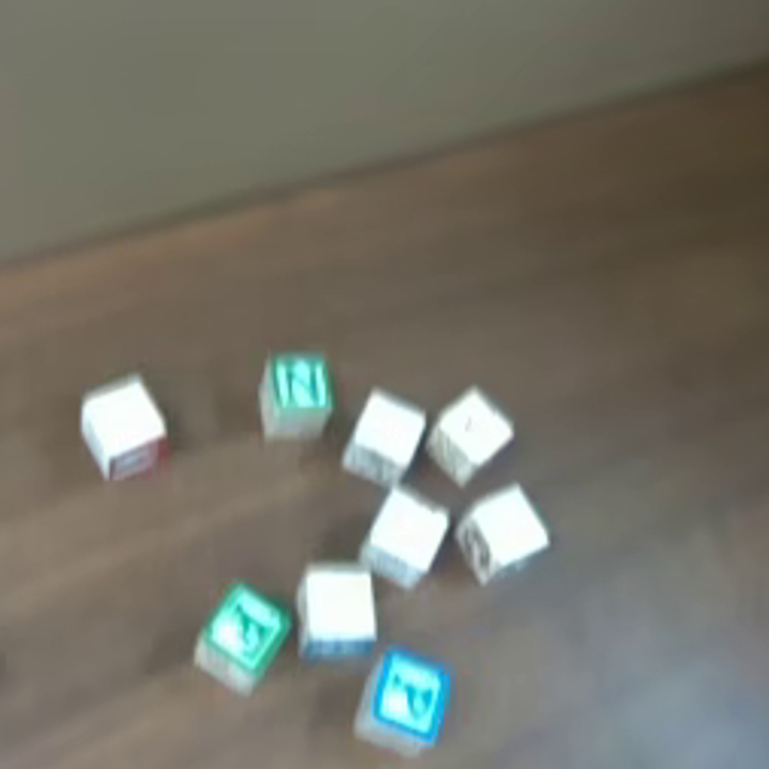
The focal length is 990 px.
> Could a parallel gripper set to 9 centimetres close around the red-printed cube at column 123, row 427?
yep
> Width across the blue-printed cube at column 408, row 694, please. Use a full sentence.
The blue-printed cube at column 408, row 694 is roughly 3.5 centimetres across.
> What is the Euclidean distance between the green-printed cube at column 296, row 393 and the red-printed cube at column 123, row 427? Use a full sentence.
The real-world distance between the green-printed cube at column 296, row 393 and the red-printed cube at column 123, row 427 is approximately 8.6 centimetres.
